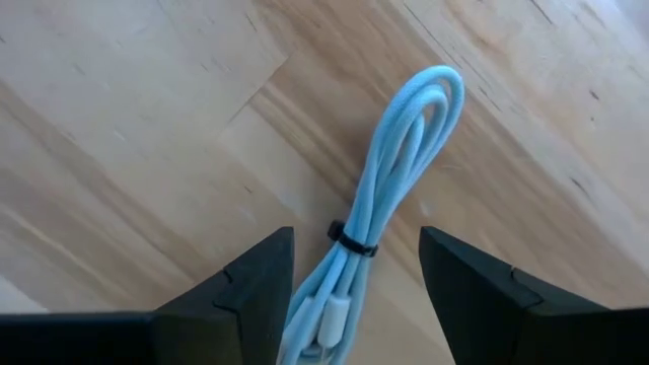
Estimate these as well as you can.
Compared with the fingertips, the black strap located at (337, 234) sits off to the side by 0.008 meters to the left.
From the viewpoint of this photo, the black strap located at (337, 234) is 0.112 meters away.
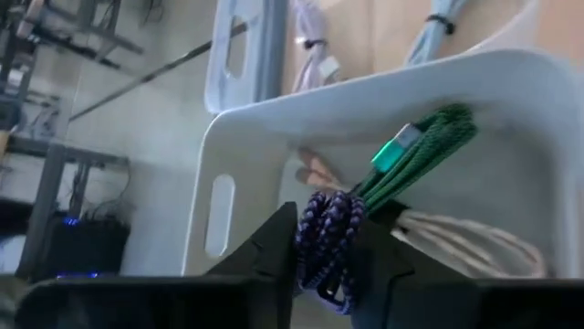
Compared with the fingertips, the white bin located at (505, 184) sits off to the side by 0.106 meters to the right.
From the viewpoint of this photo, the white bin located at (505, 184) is 0.161 meters away.
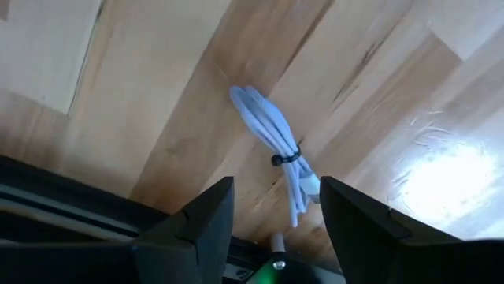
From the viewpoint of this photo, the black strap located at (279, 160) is 0.163 meters away.
